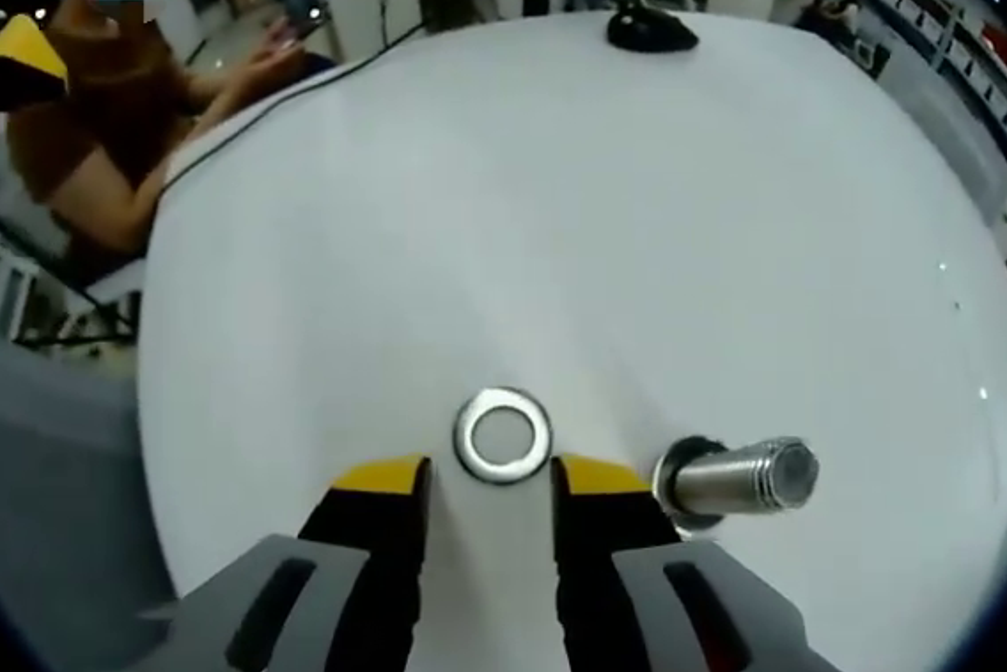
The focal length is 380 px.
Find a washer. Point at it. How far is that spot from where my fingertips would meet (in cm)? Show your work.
Where the fingertips would meet: at (488, 464), depth: about 12.5 cm
Washer: at (490, 399), depth: about 13.7 cm
Ahead = object depth - fingertip depth = 13.7 - 12.5 = 1.2 cm
Right of the fingertips: about 0.1 cm
Down from the fingertips: about -2.2 cm
Straight-line distance = sqrt(ahead^2 + right^2 + down^2) = sqrt(1.2^2 + 0.1^2 + (-2.2)^2) = 2.5 cm
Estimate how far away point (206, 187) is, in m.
0.222
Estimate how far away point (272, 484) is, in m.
0.124
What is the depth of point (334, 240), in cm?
18.2
